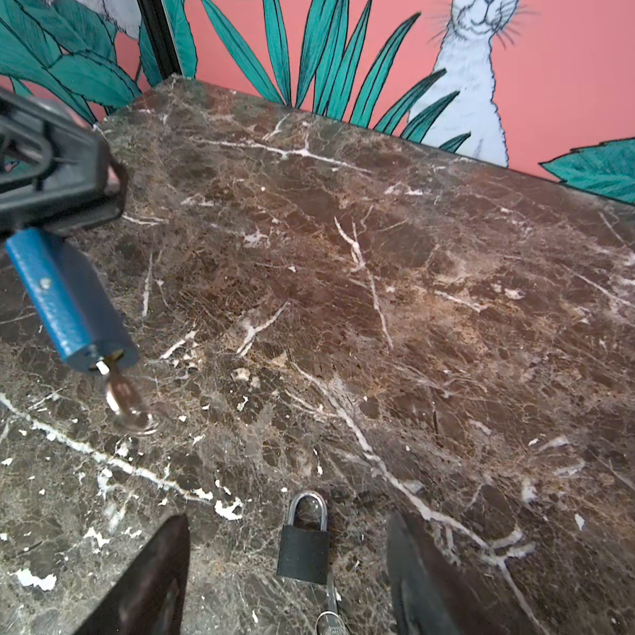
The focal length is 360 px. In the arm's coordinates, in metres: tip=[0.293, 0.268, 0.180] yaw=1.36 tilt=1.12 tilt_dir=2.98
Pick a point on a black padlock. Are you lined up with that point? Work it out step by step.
Black padlock: at (301, 543)
Spot straight below the gripper: (307, 581)
Gap right in the image ~ -0.003 m
Gap up in the image ~ 0.019 m
Image right, in the arm's axes = (cos(yaw), sin(yaw)) = (cos(1.36), sin(1.36)) = (0.209, 0.978)
Image up, in the arm's axes = (-sin(yaw), cos(yaw)) = (-0.978, 0.209)
Move = gap right * image right + gap up * image up = -0.003 * (0.209, 0.978) + 0.019 * (-0.978, 0.209) = (-0.019, 0.001) m
New position = tip + move = (0.293, 0.268) + (-0.019, 0.001) = (0.274, 0.269) m
Length of the move = sqrt((-0.019)**2 + 0.001**2) = 0.019 m
Lined up (within 0.02 m)? 0.019 < 0.02, so yes
